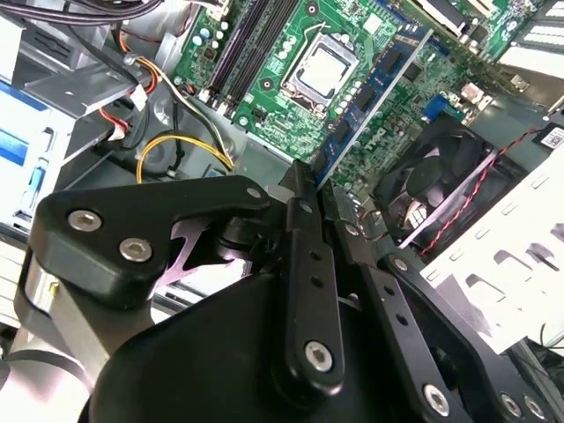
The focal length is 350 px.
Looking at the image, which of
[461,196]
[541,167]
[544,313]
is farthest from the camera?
[544,313]

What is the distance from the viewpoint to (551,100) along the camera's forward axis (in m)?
0.23

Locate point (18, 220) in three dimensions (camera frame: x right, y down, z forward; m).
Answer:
(-0.179, 0.008, 0.236)

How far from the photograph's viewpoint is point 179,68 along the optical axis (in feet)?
1.07

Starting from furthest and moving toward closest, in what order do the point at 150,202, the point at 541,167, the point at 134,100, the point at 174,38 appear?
1. the point at 174,38
2. the point at 134,100
3. the point at 541,167
4. the point at 150,202

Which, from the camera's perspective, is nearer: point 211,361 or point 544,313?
point 211,361

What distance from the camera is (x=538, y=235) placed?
42.2 centimetres

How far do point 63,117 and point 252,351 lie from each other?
0.667ft

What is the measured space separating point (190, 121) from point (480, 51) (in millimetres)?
263

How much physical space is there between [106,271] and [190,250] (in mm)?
33

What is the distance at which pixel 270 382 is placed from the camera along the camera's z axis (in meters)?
0.06

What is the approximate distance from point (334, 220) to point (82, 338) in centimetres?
8.4

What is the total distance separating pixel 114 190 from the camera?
85mm

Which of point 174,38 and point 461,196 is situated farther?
point 174,38

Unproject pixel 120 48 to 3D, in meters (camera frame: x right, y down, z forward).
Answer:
(-0.136, -0.137, 0.293)

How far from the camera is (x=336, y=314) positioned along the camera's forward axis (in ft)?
0.25

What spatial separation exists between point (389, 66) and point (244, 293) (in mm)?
115

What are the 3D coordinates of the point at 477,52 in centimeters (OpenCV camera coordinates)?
(14.2, -11.4, 25.0)

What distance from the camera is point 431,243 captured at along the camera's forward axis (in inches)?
9.53

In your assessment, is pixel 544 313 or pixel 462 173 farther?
pixel 544 313

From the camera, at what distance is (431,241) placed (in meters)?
0.24

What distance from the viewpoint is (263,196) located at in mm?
116

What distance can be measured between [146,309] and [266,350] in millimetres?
27
